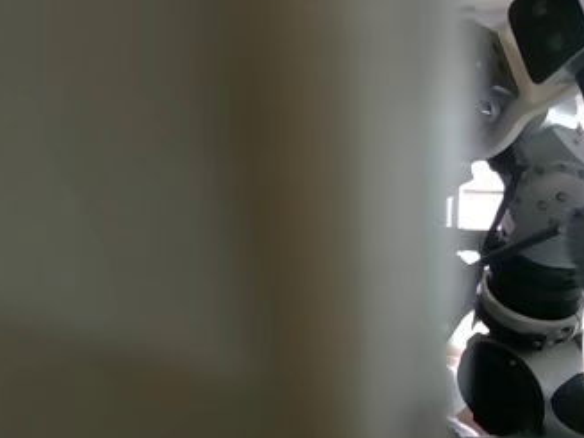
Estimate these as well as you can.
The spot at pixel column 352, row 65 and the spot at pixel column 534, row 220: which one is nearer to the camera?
spot at pixel column 352, row 65
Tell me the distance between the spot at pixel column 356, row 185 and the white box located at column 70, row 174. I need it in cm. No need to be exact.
4
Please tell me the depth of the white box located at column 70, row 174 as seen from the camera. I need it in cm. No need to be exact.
9
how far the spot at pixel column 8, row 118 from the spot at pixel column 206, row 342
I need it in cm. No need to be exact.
4
